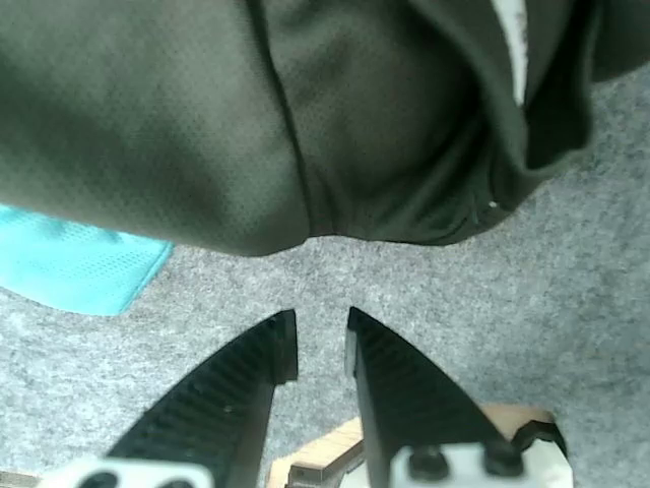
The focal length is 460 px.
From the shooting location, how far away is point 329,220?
0.114 metres

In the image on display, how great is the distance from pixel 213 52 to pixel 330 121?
0.027 meters

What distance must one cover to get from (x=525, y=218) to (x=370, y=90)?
97mm

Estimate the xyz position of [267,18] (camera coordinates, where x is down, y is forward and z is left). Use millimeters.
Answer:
(-41, 82, 10)

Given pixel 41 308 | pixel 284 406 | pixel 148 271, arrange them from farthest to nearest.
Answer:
1. pixel 284 406
2. pixel 41 308
3. pixel 148 271

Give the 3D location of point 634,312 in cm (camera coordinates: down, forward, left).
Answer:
(2.6, 18.2, -12.3)

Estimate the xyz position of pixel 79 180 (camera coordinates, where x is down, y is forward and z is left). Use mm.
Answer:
(-11, 77, 41)

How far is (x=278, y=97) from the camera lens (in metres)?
0.091

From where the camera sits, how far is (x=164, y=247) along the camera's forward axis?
5.76 inches

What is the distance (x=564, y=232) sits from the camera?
0.544 ft

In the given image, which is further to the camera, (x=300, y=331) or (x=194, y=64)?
(x=300, y=331)

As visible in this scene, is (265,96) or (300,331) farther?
(300,331)

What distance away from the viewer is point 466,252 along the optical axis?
16.7 centimetres

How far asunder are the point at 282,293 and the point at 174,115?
9.7cm

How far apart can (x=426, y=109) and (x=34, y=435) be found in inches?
8.32

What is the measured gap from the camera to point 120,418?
0.646 feet

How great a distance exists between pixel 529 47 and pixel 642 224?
0.116m

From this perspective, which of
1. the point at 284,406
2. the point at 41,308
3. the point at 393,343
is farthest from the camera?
the point at 284,406

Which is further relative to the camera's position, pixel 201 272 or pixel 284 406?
pixel 284 406

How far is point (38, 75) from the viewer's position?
7.3 centimetres

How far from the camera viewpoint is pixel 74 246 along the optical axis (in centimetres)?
13.5

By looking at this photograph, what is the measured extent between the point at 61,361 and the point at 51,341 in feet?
0.033

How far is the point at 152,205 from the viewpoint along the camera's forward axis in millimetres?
87
